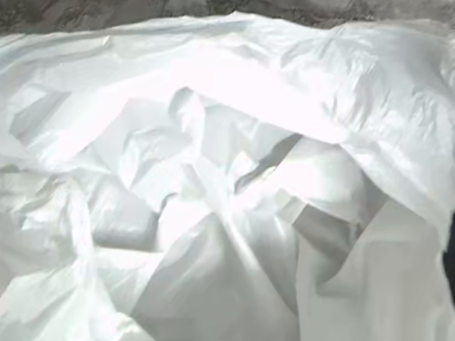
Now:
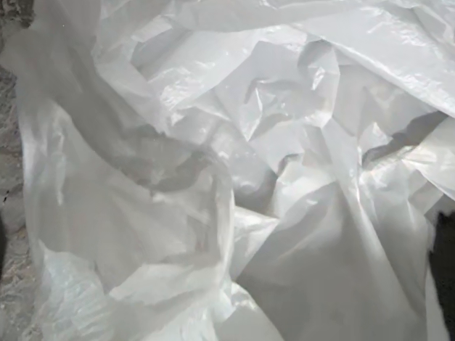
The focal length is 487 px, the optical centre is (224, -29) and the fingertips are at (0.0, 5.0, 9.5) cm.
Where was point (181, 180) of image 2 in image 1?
[40, 201]
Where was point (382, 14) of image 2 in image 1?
[221, 55]
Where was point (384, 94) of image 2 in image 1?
[249, 127]
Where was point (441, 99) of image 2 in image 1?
[285, 119]
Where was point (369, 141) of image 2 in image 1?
[238, 169]
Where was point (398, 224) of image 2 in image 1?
[270, 238]
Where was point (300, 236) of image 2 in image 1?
[186, 267]
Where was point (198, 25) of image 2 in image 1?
[66, 87]
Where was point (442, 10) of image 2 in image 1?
[269, 45]
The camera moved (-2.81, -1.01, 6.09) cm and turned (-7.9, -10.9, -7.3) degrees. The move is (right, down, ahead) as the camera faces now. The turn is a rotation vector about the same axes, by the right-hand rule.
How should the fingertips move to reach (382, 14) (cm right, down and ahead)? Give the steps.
In image 1: (221, 55)
Lens distortion: small
Without the rotation = (221, 55) rotated by (7.9, 10.9, 7.3) degrees = (307, -7)
Parallax in x = 307 - 382 = -75 px
Pixels from centre = 307 - 224 = 83 px
Depth = (focal length · move right - pixels from centre · move ahead) / parallax = (487 · (-2.81) - 83 · 6.09) / (-75) = (-1368.47 - 505.47) / (-75) = -1873.94 / (-75) = 25.0 cm
Right of the camera = (x - centre x) · depth / focal length = (382 - 224) · 25.0 / 487 = 8.1 cm
Down from the camera = (y - centre y) · depth / focal length = (14 - (-29)) · 25.0 / 487 = 2.2 cm
Offset = (right, down, depth) - fingertips = (8.1, 2.2, 25.0) - (0.0, 5.0, 9.5) = (8.1, -2.8, 15.5) cm
Between the fingers? no
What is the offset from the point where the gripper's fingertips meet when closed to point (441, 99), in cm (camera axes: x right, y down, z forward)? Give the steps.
In image 1: (285, 119)
Lens distortion: small
Without the rotation = (285, 119) rotated by (7.9, 10.9, 7.3) degrees = (363, 65)
Parallax in x = 363 - 441 = -78 px
Pixels from centre = 363 - 224 = 139 px
Depth = (focal length · move right - pixels from centre · move ahead) / parallax = (487 · (-2.81) - 139 · 6.09) / (-78) = (-1368.47 - 846.51) / (-78) = -2214.98 / (-78) = 28.4 cm
Right of the camera ≈ 12.8 cm
Down from the camera ≈ 7.0 cm
Offset = (right, down, depth) - fingertips = (12.8, 7.0, 28.4) - (0.0, 5.0, 9.5) = (12.8, 2.0, 18.9) cm
Between the fingers? no
